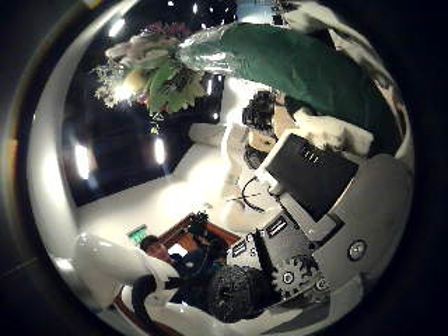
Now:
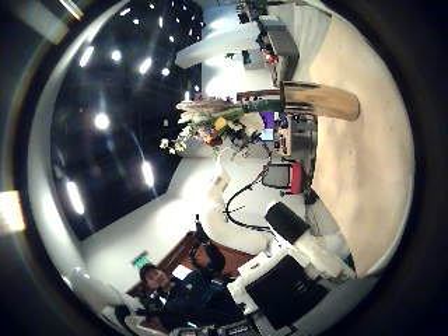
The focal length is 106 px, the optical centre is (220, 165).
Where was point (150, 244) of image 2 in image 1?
[150, 219]
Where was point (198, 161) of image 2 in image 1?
[209, 149]
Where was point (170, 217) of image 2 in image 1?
[174, 196]
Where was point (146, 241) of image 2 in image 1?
[146, 216]
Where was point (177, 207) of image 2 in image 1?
[182, 188]
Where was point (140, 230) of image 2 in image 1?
[142, 204]
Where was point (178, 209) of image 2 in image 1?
[183, 190]
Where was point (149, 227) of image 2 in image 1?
[151, 202]
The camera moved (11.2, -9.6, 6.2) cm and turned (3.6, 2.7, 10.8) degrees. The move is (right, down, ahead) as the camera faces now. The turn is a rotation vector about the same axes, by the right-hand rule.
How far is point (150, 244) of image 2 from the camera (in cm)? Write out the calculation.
Same point in image 1: (150, 219)
Lens distortion: too large to triangulate
Depth by eye ≈ 121.3 cm
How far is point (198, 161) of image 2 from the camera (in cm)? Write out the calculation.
Same point in image 1: (209, 149)
Lens distortion: small
With the camera's turn undone = (209, 149) rotated by (-3.6, -2.7, -10.8) degrees = (202, 158)
Parallax in x = 202 - 198 = 4 px, too small to triangulate
Depth by eye ≈ 307.1 cm
